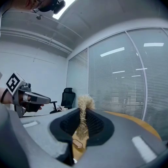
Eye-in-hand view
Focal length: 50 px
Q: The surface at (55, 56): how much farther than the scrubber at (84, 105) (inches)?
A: 69.8 inches
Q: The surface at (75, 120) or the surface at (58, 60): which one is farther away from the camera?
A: the surface at (58, 60)
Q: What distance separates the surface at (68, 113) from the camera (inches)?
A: 3.0 inches
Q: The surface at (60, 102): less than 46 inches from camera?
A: no
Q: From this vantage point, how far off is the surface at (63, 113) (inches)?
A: 2.9 inches
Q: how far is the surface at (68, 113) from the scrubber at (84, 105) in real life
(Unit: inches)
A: 1.5 inches
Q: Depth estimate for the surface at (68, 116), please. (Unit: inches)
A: 2.6 inches
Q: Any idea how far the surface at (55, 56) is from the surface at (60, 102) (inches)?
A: 81.1 inches
